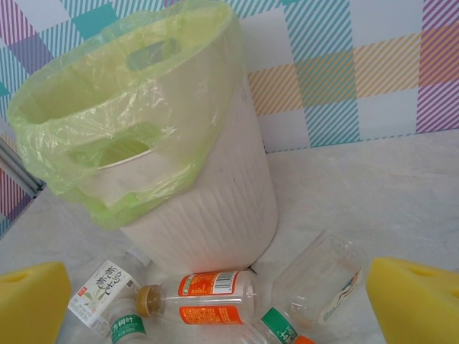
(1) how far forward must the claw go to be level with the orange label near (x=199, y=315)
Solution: 163 millimeters
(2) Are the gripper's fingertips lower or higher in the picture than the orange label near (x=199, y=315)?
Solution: higher
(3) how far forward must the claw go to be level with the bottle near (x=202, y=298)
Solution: 171 millimeters
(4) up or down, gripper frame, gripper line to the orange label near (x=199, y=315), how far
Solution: down 239 millimeters
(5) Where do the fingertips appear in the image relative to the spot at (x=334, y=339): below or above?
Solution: above
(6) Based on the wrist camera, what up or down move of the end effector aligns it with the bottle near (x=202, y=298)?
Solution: down 221 millimeters
